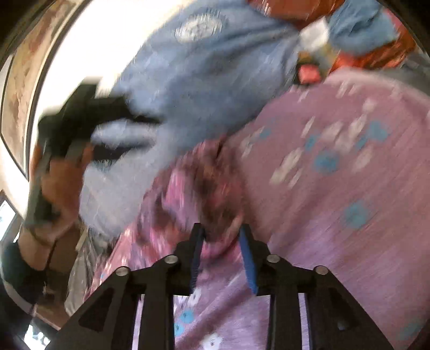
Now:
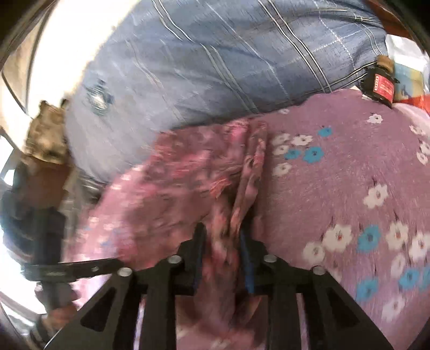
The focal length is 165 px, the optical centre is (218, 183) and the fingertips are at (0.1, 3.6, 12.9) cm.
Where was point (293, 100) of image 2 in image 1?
[252, 116]
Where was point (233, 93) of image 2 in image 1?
[207, 126]
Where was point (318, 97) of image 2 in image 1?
[267, 104]
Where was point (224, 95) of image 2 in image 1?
[201, 130]
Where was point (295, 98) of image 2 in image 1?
[252, 114]
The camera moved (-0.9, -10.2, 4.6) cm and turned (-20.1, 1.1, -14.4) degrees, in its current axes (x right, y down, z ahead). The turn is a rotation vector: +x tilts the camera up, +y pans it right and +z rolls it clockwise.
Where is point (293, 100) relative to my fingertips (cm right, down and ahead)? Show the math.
In image 1: (252, 116)
Lens distortion: too large to triangulate
Estimated depth ≈ 25.3 cm
Right of the camera ≈ 14.0 cm
Down from the camera ≈ -15.3 cm
Offset = (right, down, depth) - fingertips = (14.0, -15.3, 25.3) - (0.1, 3.6, 12.9) = (13.9, -18.9, 12.4) cm
Between the fingers? no
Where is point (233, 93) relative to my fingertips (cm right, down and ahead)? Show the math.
In image 1: (207, 126)
Lens distortion: too large to triangulate
Estimated depth ≈ 28.1 cm
Right of the camera ≈ 3.0 cm
Down from the camera ≈ -17.2 cm
Offset = (right, down, depth) - fingertips = (3.0, -17.2, 28.1) - (0.1, 3.6, 12.9) = (2.9, -20.8, 15.2) cm
Between the fingers? no
